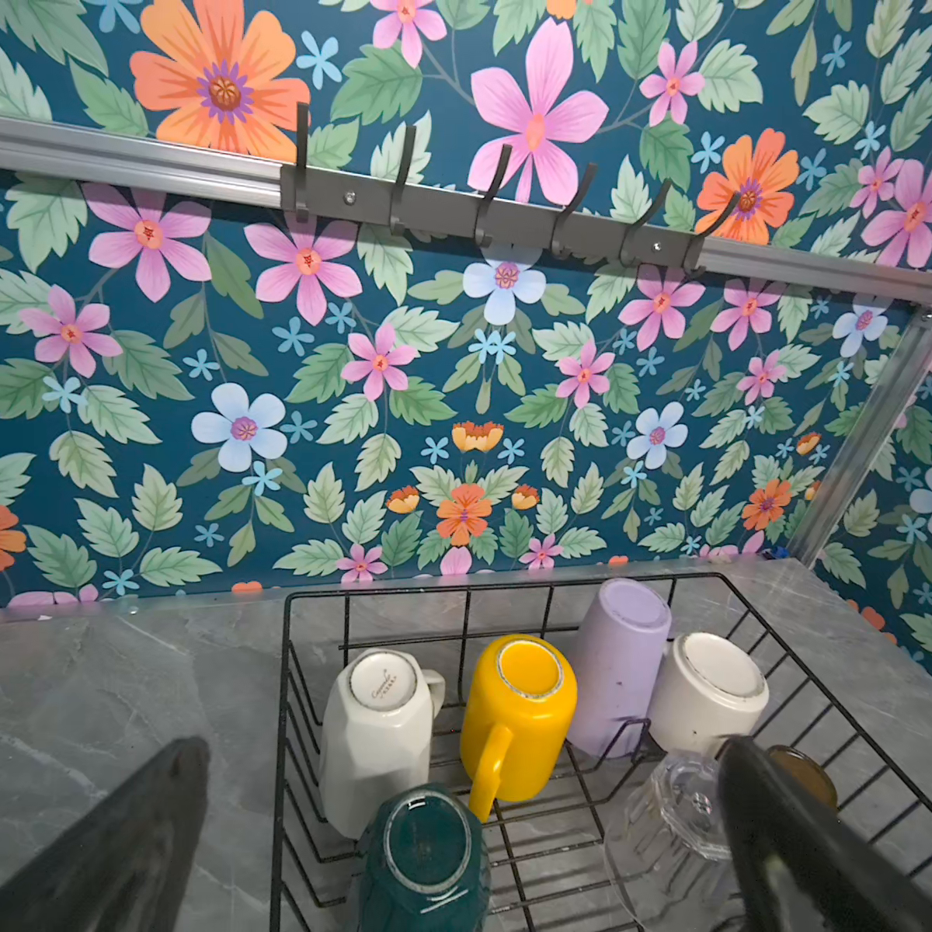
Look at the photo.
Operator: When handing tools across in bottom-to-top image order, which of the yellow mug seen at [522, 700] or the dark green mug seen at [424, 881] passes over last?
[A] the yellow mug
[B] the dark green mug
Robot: A
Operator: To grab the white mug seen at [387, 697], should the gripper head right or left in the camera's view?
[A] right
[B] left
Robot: B
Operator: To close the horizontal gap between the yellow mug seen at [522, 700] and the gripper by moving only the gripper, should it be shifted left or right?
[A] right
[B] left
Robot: A
